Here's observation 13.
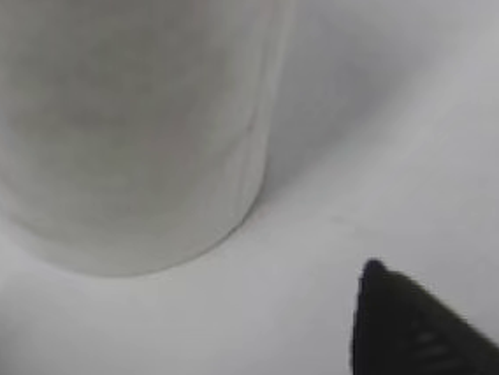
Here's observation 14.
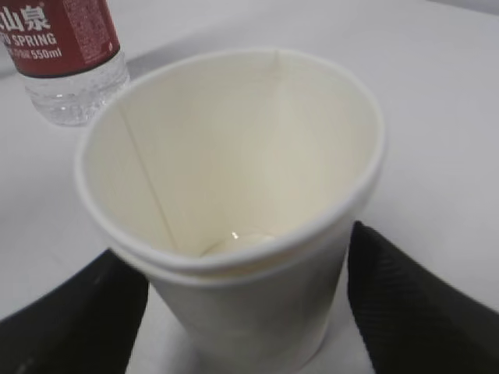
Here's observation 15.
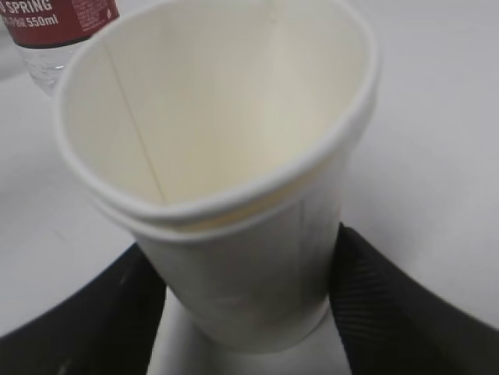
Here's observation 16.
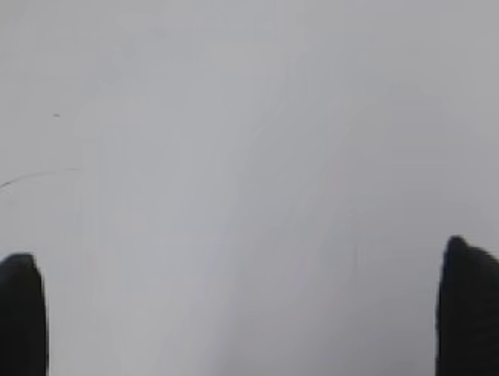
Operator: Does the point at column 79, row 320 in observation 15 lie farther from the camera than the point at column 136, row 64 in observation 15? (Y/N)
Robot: N
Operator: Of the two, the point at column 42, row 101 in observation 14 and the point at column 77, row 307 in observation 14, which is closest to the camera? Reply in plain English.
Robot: That would be the point at column 77, row 307 in observation 14.
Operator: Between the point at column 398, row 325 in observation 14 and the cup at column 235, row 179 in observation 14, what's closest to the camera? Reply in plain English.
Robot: It looks like the point at column 398, row 325 in observation 14 is nearer.
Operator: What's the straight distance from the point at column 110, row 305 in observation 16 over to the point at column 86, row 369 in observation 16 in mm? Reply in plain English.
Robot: My estimate is 31 mm.
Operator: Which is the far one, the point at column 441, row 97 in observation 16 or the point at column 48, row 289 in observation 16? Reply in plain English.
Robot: The point at column 441, row 97 in observation 16, I'd say.
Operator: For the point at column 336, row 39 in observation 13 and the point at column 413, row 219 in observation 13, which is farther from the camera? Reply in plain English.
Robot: The more distant is the point at column 336, row 39 in observation 13.
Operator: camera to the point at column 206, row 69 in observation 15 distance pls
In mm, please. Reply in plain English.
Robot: 116 mm or so.
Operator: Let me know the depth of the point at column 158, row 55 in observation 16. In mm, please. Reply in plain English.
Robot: 431 mm from the camera.
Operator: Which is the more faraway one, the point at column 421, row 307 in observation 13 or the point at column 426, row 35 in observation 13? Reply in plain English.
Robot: The point at column 426, row 35 in observation 13 is further.
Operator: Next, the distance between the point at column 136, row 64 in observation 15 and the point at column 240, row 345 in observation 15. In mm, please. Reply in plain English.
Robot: I'd say 88 mm.
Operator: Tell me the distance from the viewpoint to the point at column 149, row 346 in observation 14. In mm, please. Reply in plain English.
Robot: 137 mm or so.
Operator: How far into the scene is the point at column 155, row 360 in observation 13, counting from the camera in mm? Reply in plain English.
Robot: I'd say 140 mm.
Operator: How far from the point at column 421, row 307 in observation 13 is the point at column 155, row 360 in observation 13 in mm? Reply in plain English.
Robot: That's roughly 49 mm.
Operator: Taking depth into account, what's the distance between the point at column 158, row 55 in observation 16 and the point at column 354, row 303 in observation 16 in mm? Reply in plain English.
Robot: About 182 mm, straight-line.
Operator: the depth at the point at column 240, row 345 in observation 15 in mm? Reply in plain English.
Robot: Its depth is about 119 mm.
